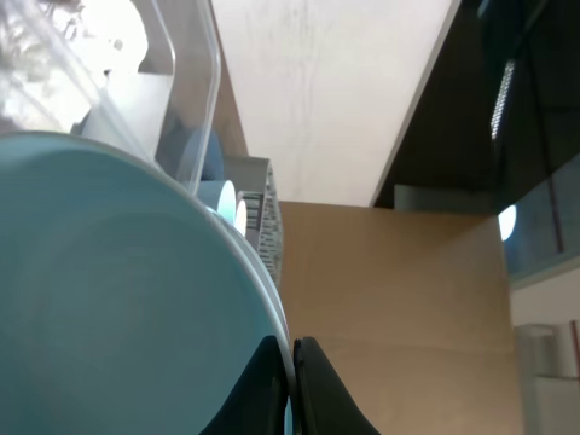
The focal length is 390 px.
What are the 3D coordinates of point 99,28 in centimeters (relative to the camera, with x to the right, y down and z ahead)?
(-11.5, -11.5, 23.4)

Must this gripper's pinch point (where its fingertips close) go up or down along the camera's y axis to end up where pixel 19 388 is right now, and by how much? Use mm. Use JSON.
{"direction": "down", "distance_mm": 19}

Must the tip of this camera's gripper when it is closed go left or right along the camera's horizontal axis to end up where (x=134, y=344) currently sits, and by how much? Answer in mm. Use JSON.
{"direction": "left", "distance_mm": 47}

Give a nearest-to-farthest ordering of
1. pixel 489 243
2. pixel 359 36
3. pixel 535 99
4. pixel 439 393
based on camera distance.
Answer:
pixel 359 36 → pixel 439 393 → pixel 489 243 → pixel 535 99

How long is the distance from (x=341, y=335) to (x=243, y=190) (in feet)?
2.114

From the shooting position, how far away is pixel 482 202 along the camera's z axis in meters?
1.269

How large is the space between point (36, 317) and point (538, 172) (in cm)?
252.0

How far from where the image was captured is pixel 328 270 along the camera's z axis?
116.1 cm

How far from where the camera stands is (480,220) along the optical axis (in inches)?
45.88

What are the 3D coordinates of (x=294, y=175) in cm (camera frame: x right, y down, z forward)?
(1.2, -11.6, 109.3)

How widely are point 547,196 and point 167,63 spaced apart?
240.4cm

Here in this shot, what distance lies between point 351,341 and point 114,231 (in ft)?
3.473

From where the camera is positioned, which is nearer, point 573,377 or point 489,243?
point 489,243

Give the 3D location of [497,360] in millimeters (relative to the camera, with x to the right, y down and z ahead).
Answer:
(559, 386, 1057)

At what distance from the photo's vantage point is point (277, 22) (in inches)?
23.81

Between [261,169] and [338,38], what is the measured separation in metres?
0.242

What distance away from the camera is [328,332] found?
110.8cm

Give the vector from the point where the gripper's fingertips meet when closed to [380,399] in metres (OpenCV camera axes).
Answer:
(0.243, 0.453, 0.954)

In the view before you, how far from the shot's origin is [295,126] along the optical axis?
2.845ft

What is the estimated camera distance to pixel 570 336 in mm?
2306

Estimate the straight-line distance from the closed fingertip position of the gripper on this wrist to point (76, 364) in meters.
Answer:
0.075

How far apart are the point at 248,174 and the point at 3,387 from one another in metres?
0.533

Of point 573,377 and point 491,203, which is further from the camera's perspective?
point 573,377

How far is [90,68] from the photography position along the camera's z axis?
0.243 metres

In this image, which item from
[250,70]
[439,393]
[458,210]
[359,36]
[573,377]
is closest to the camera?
[359,36]

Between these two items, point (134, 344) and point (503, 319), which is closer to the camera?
point (134, 344)

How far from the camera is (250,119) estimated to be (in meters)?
0.858
